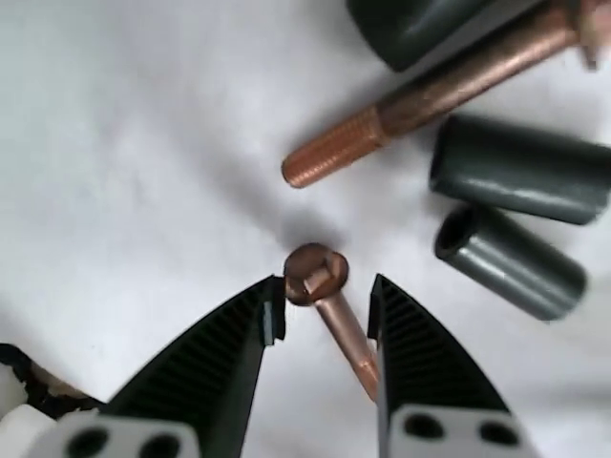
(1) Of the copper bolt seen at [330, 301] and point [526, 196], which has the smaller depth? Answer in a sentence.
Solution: Of the copper bolt seen at [330, 301] and point [526, 196], nearest the camera position is point [526, 196].
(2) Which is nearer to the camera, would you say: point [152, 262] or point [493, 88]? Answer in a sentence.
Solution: Out of point [152, 262] and point [493, 88], closest to the camera is point [493, 88].
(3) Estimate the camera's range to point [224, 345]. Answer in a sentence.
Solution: The distance from the camera to point [224, 345] comes out to 10.2 centimeters.
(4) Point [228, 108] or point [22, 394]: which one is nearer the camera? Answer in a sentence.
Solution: Out of point [228, 108] and point [22, 394], closest to the camera is point [228, 108].
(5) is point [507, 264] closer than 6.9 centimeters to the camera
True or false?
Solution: False
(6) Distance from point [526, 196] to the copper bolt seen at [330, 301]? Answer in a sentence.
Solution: distance from the copper bolt seen at [330, 301] to point [526, 196] is roughly 6.1 centimeters
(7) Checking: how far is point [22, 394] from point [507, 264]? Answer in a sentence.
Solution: Measured point to point, point [22, 394] and point [507, 264] are 23.9 centimeters apart.
